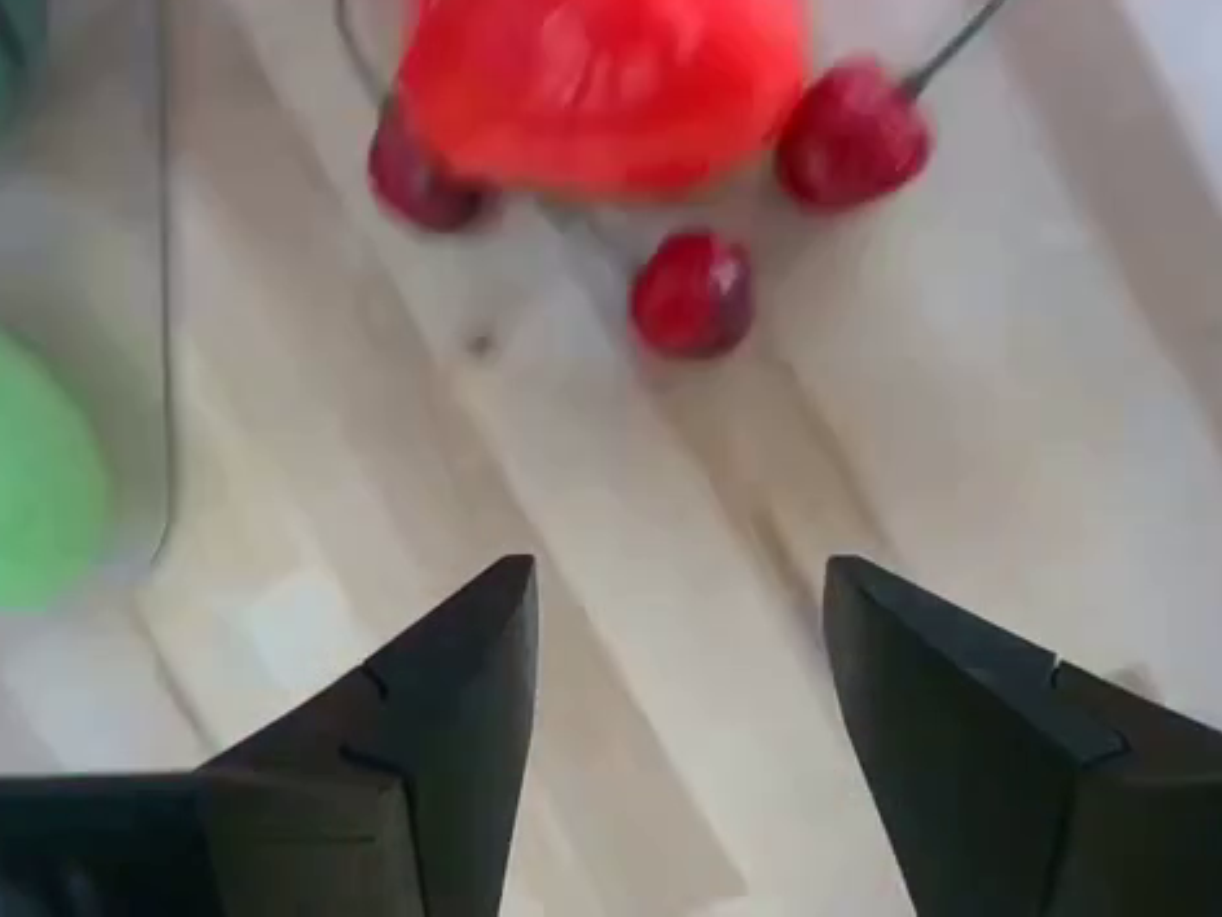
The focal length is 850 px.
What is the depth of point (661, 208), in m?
0.152
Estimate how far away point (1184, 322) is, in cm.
14.2
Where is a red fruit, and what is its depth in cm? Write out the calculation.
Pixel: (853, 148)
Edges: (780, 176), (912, 100)
Size in the image = sqrt((912 - 780)^2 + (176 - 100)^2) = 152 px
True size: about 2.2 cm
Distance from the camera = focal length * true size / size in the image = 850 * 2.2 / 152 = 12.3 cm
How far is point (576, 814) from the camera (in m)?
0.179
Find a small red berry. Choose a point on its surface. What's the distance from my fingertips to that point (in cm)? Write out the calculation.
Where the fingertips would meet: pixel (704, 590), depth: about 10.9 cm
Small red berry: pixel (423, 190), depth: about 14.3 cm
Forward = object depth - fingertip depth = 14.3 - 10.9 = 3.4 cm
Right of the fingertips: about -4.4 cm
Down from the fingertips: about -6.2 cm
Distance = sqrt(forward^2 + right^2 + down^2) = sqrt(3.4^2 + (-4.4)^2 + (-6.2)^2) = 8.3 cm
